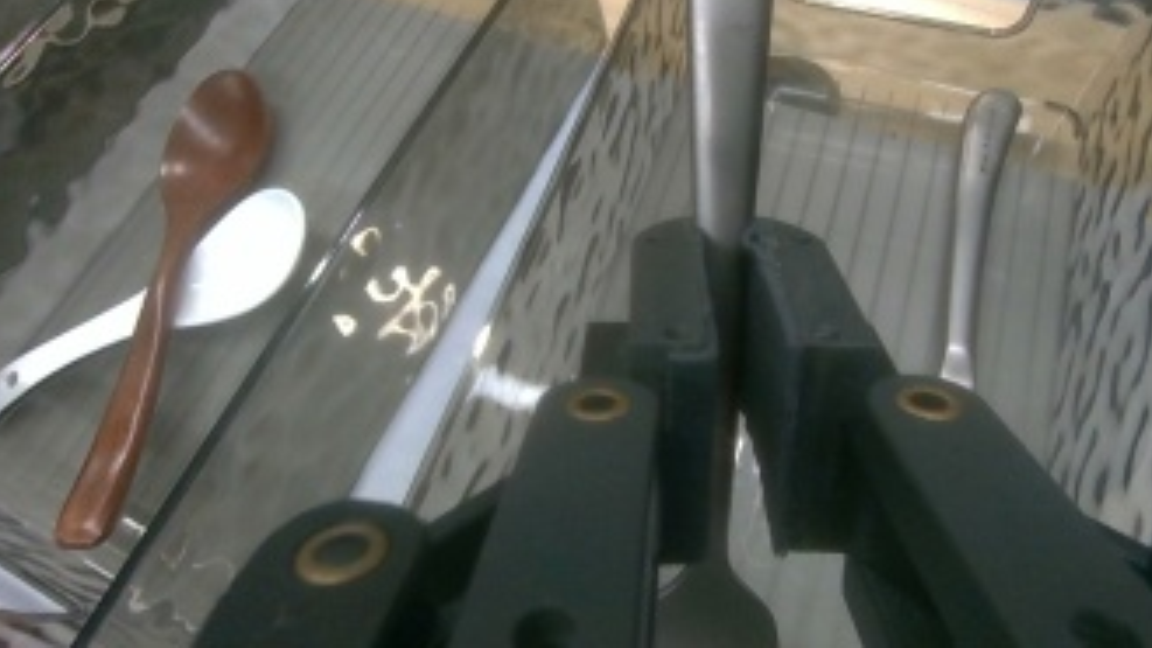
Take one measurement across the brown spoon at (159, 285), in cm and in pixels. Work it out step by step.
True size ~ 17.5 cm
Edge pixels: (57, 540), (245, 75)
Apparent size = sqrt((245 - 57)**2 + (540 - 75)**2) = 502 px
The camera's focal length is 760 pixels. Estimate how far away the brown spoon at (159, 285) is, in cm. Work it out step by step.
Depth = focal length * true size / apparent size = 760 * 17.5 / 502 = 26.5 cm
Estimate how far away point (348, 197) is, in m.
0.297
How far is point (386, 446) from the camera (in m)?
0.251
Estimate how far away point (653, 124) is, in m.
0.274
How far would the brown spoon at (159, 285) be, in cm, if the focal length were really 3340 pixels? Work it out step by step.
Depth = focal length * true size / apparent size = 3340 * 17.5 / 502 = 116.4 cm
